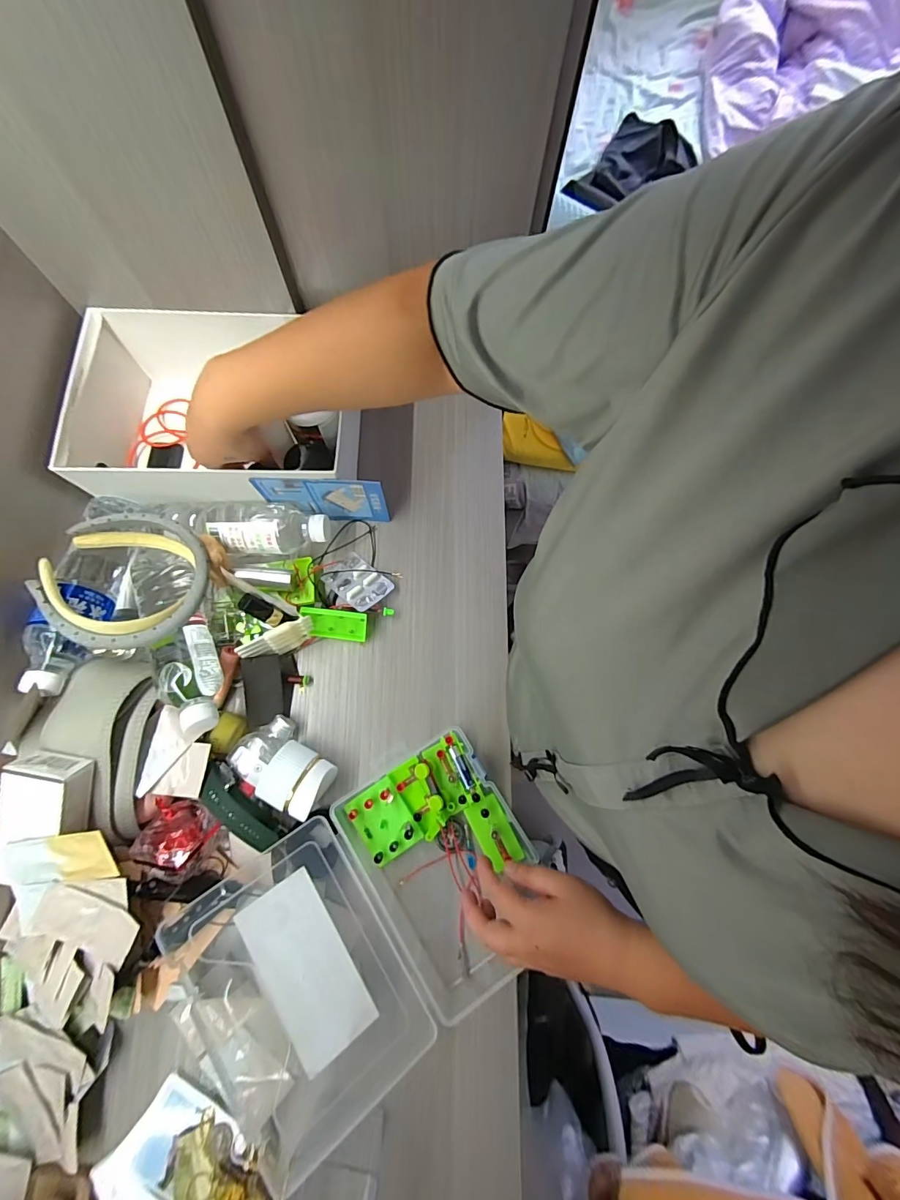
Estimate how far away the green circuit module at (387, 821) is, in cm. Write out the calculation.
Endpoints: (363, 789), (404, 853)
True size ≈ 8.0 cm
Apparent size = √((404 − 363)² + (853 − 789)²) = 76 px
Focal length ≈ 450 px
Distance = focal length × true size ÷ apparent size = 450 × 8.0 ÷ 76 = 47.4 cm
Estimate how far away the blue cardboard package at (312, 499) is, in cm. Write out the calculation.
Endpoints: (258, 492), (386, 501)
True size ≈ 15.1 cm
Apparent size = √((386 − 258)² + (501 − 492)²) = 128 px
Distance = focal length × true size ÷ apparent size = 450 × 15.1 ÷ 128 = 53.1 cm
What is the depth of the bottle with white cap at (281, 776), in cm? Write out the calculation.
Endpoints: (246, 735), (318, 807)
True size ≈ 10.8 cm
Apparent size = √((318 − 246)² + (807 − 735)²) = 102 px
Distance = focal length × true size ÷ apparent size = 450 × 10.8 ÷ 102 = 47.6 cm
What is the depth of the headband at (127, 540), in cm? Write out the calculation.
Endpoints: (37, 577), (210, 577)
True size ≈ 17.5 cm
Apparent size = 210 − 37 = 173 px
Distance = focal length × true size ÷ apparent size = 450 × 17.5 ÷ 173 = 45.5 cm
